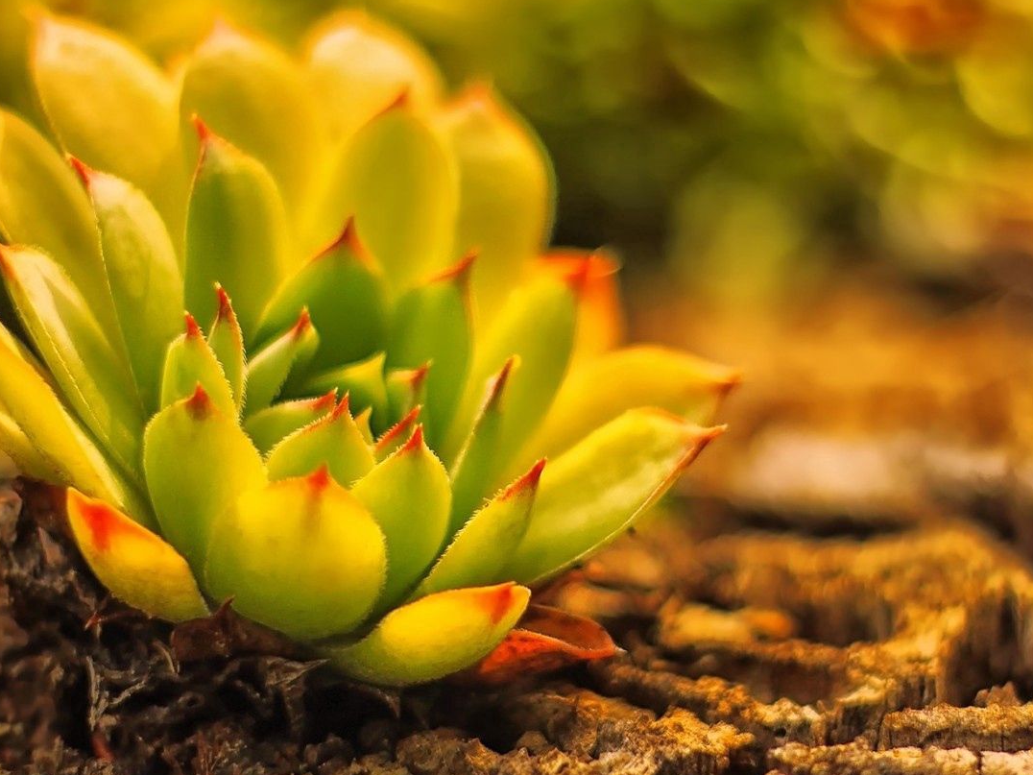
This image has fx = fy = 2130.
the green succulent rosette depth estimate	173 millimetres
camera-to-green leaf seen at (137, 272) distance	170 millimetres
